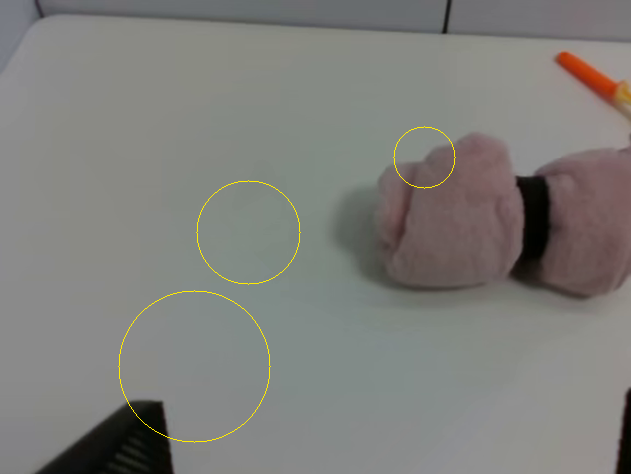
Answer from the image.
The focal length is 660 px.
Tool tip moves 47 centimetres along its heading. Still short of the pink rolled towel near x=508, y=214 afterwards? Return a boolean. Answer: False
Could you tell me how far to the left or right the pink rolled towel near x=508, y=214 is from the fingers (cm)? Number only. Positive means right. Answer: 10.0
